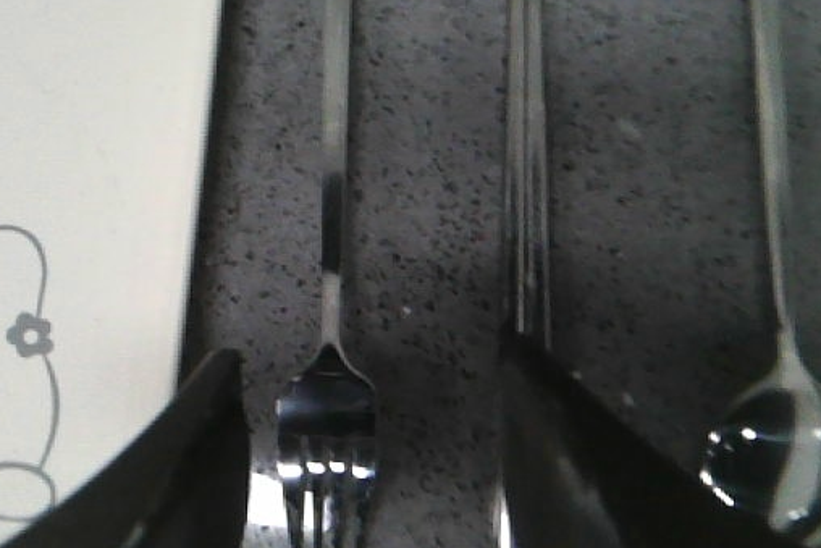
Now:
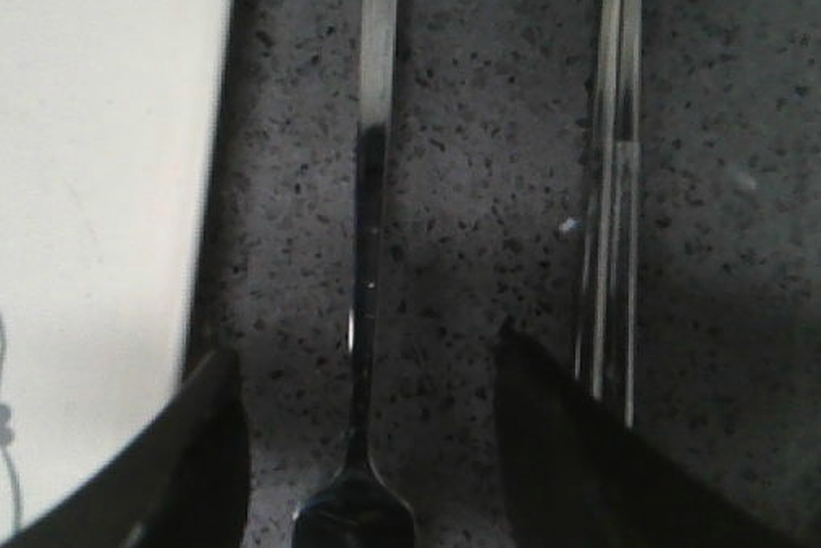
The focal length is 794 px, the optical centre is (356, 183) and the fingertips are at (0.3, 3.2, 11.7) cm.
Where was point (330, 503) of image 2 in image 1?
[307, 382]
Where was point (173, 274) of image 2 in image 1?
[181, 215]
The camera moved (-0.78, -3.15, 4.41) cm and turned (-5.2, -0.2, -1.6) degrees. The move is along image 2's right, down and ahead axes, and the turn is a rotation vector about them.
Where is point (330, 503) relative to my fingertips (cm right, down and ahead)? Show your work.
Same point in image 1: (307, 382)
Lens distortion: small
With the camera's turn undone = (307, 382) rotated by (5.2, 0.2, 1.6) degrees = (306, 306)
Shift in y = 306 - 503 = -197 px
Pixels from centre = 306 - 183 = 123 px
Depth = (focal length * move down - pixels from centre * move ahead) / shift = (794 * (-3.15) - 123 * 4.41) / (-197) = (-2501.1 - 542.43) / (-197) = -3043.53 / (-197) = 15.4 cm
Right of the camera = (x - centre x) * depth / focal length = (330 - 356) * 15.4 / 794 = -0.5 cm
Down from the camera = (y - centre y) * depth / focal length = (503 - 183) * 15.4 / 794 = 6.2 cm
From the fingertips = (right, down, depth) - fingertips = (-0.5, 6.2, 15.4) - (0.3, 3.2, 11.7) = (-0.8, 3.0, 3.7) cm
Would the fingertips close on that exact spot? no
